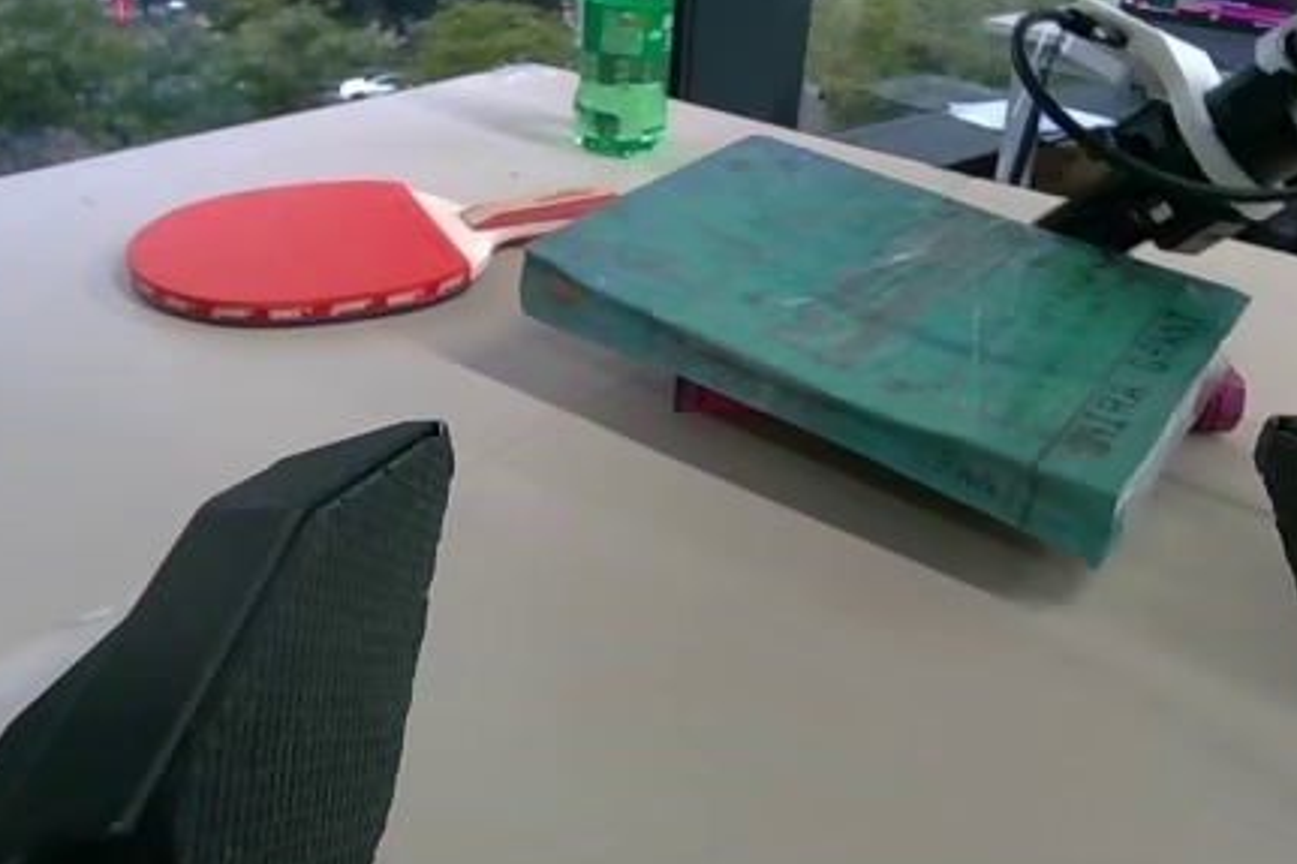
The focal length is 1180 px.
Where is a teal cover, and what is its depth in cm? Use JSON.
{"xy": [1021, 365], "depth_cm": 38.7}
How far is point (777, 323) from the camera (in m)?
0.394
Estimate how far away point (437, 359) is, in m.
0.452
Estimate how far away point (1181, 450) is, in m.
0.441
